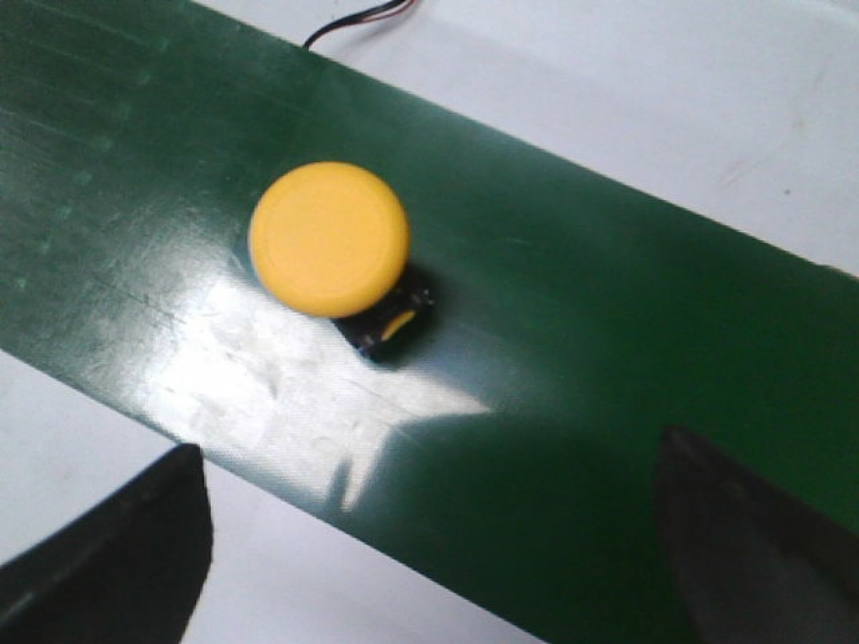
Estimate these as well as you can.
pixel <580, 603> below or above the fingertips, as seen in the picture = below
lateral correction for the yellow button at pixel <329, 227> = left
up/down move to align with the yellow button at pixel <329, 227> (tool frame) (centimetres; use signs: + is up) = 3
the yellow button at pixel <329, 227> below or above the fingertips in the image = above
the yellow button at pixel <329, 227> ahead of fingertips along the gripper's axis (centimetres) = 5
